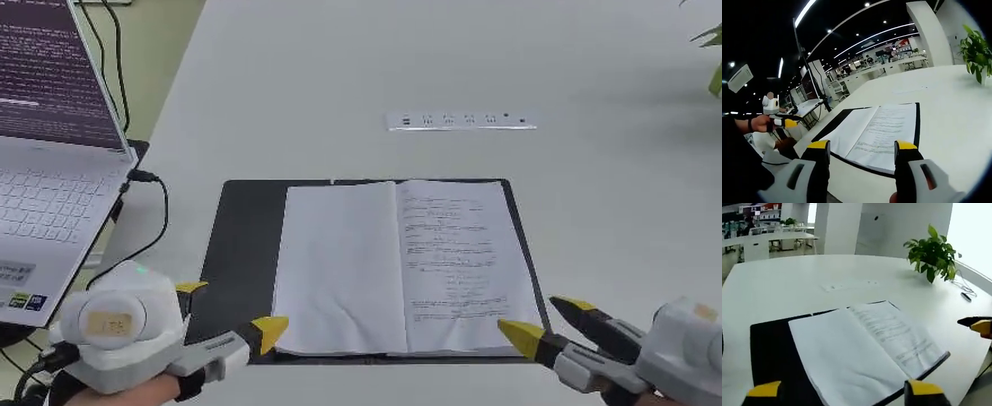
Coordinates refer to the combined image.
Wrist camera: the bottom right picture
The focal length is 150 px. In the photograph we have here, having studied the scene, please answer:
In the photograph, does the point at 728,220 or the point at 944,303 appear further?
the point at 728,220

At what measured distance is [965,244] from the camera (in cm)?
190.5

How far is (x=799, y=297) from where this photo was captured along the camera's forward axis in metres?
0.523

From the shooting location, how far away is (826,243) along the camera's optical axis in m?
2.764

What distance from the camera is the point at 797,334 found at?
360 mm

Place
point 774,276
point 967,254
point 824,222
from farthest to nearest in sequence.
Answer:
point 824,222 → point 967,254 → point 774,276

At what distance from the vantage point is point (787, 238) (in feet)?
6.690

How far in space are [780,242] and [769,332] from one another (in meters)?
4.879

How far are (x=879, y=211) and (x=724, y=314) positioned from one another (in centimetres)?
361.5

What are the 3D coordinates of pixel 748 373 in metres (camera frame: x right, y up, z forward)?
(-0.217, -0.138, 0.230)

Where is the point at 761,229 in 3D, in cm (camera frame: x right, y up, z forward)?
(-228.6, 189.4, 289.6)

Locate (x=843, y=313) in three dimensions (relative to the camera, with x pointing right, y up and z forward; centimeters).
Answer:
(-4.2, -2.6, 46.3)

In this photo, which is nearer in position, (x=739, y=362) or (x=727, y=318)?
(x=739, y=362)

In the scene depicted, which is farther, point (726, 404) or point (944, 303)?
point (944, 303)

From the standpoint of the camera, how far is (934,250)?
89.1cm

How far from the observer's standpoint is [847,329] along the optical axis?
0.405 metres

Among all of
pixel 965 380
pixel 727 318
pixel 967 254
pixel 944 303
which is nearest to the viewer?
pixel 965 380

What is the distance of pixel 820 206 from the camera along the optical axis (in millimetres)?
2586

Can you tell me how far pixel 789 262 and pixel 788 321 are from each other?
24.31 inches

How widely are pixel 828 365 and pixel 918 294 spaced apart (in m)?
0.614

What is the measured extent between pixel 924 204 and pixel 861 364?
3064 millimetres

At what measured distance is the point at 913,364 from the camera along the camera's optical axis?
32.7 centimetres

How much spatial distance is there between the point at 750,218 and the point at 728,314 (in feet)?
15.984
